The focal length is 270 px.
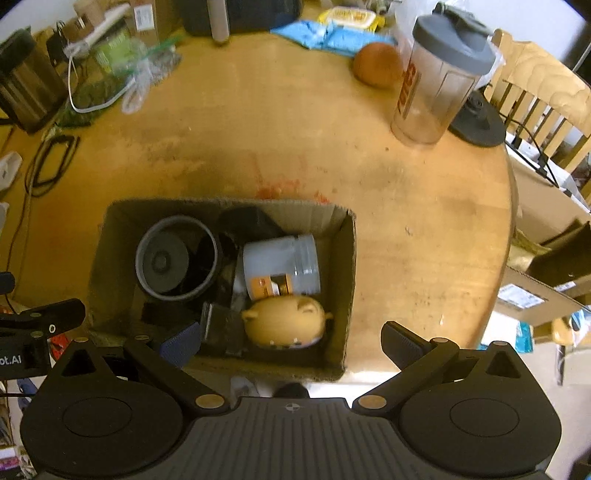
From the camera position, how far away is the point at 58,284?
28.3cm

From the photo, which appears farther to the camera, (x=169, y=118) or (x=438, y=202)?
(x=169, y=118)

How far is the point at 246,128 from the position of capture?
34.3 centimetres

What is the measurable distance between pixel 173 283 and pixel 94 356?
17.7 centimetres

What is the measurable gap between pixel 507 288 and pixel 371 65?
479 mm

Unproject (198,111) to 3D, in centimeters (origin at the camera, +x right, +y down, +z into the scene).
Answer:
(-13.9, -21.7, 35.8)

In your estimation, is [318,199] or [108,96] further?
[108,96]

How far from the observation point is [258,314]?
0.22 metres

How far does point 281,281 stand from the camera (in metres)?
0.23

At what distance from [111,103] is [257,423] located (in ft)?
1.77

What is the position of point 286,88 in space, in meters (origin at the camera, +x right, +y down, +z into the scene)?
(-0.009, -0.257, 0.368)

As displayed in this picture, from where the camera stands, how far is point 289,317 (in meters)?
0.21

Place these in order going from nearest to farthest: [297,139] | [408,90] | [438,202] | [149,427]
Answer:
[149,427] < [408,90] < [438,202] < [297,139]

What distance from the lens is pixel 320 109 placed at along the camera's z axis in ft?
1.16

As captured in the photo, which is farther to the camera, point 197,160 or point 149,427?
point 197,160

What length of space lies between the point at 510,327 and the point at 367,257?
1.887ft

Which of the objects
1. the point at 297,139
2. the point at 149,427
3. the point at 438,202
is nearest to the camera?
the point at 149,427

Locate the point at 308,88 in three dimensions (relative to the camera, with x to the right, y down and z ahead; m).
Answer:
(0.026, -0.257, 0.367)

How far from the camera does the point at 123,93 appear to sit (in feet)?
1.22

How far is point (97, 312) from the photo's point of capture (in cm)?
21.0

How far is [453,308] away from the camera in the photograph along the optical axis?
0.27m

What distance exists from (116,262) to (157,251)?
53 mm

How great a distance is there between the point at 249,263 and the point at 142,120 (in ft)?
1.08
